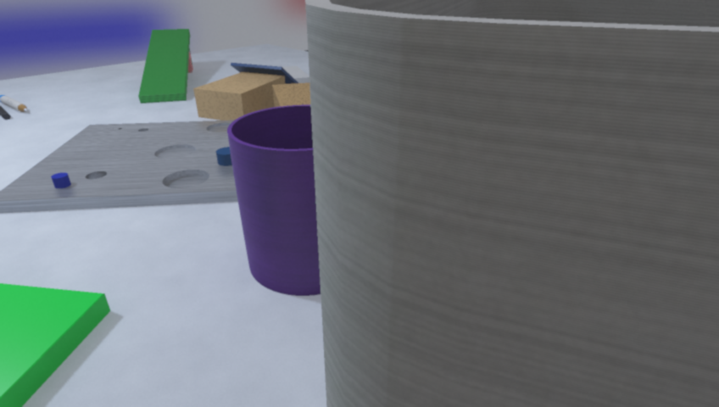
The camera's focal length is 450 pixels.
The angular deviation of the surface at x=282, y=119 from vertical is 0°.
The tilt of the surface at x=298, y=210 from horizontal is 89°.
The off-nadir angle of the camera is 62°.
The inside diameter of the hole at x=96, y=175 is 1.8 cm.
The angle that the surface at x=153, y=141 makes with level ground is 0°.
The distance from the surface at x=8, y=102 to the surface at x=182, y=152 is 35.9 cm.
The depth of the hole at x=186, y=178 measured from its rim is 0.6 cm.
